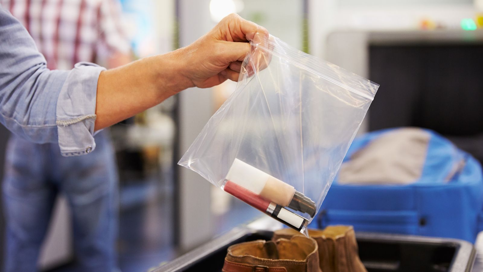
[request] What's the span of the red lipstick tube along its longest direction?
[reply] Roughly 10.9 centimetres
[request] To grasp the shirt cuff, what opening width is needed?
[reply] Roughly 4.9 centimetres
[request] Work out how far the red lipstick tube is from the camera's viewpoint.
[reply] Roughly 76.9 centimetres
